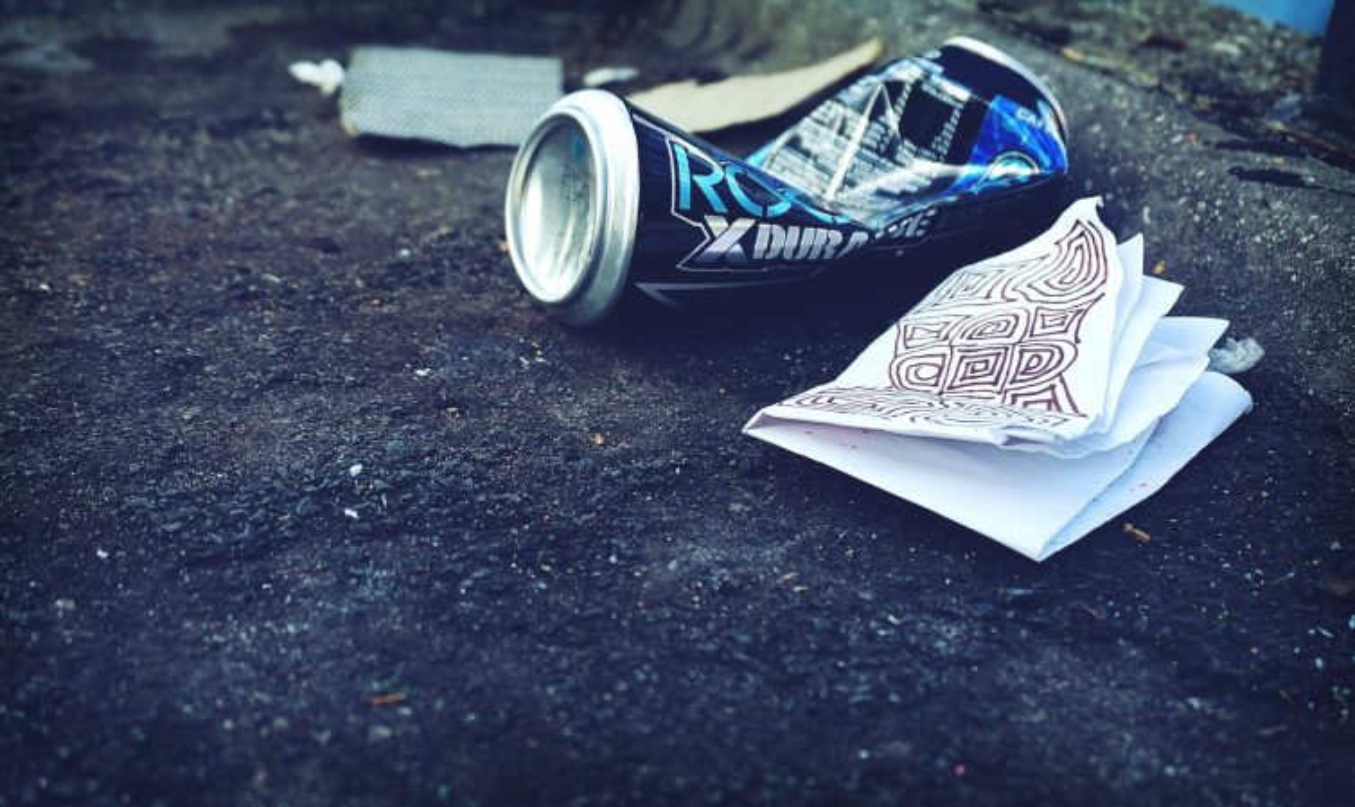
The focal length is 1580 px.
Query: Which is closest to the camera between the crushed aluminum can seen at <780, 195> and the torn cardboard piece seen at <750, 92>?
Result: crushed aluminum can
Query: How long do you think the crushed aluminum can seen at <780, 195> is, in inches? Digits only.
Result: 5.8
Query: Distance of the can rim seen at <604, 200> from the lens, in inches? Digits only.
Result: 14.8
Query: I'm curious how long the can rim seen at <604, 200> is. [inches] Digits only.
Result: 2.2
